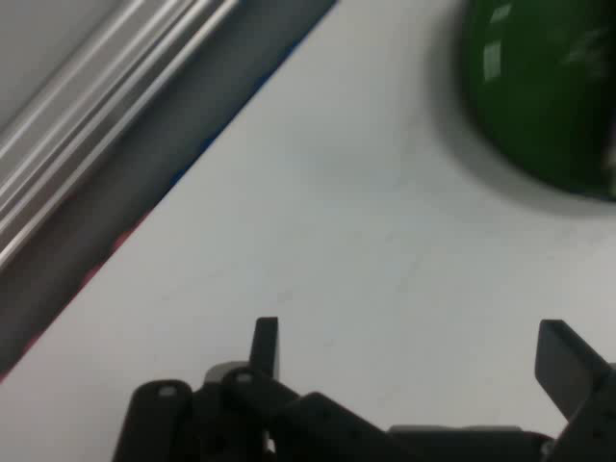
* **the green plate located at <539, 86> observed depth (millimetres):** 420
* **camera-to-pixel <19, 306> distance (millimetres):** 474
* **distance from camera to pixel <447, 223> (millimetres):** 413
